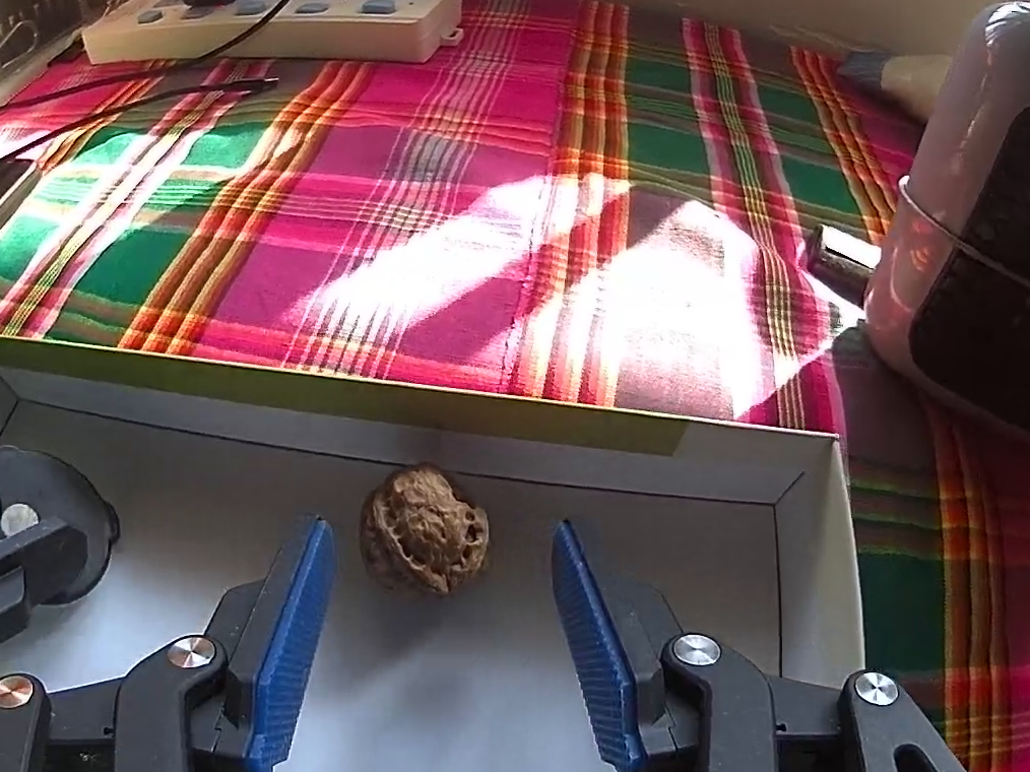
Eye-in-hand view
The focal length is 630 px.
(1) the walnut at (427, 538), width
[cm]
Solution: Approximately 2.8 centimetres.
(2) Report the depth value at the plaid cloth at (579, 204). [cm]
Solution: Depth: 22.4 centimetres.
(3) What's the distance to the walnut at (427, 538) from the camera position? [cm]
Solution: About 12.2 centimetres from the camera.
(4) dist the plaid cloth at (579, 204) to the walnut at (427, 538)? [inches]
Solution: roughly 5.9 inches
